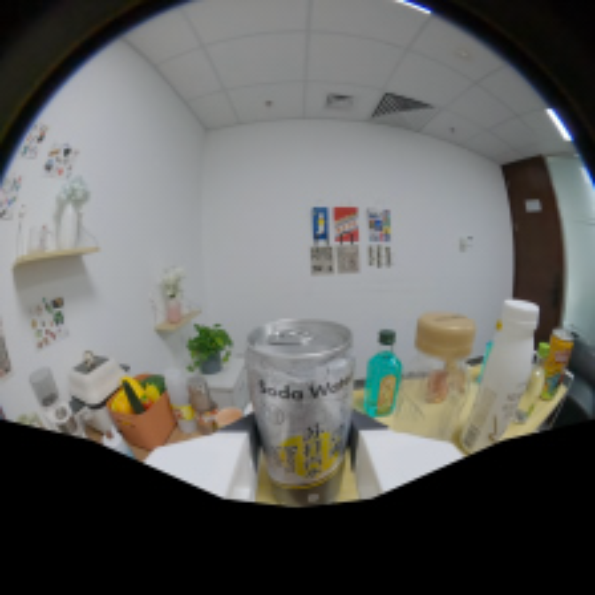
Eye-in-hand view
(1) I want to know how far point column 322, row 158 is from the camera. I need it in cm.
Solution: 173.3 cm.
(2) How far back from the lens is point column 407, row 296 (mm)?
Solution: 1954 mm.
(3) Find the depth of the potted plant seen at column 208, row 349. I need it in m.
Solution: 1.238 m.
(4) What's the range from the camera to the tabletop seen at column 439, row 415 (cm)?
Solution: 11.0 cm.
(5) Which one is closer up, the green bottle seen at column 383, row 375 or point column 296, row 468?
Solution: Point column 296, row 468.
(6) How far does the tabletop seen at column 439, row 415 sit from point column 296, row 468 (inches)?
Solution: 3.6 in.
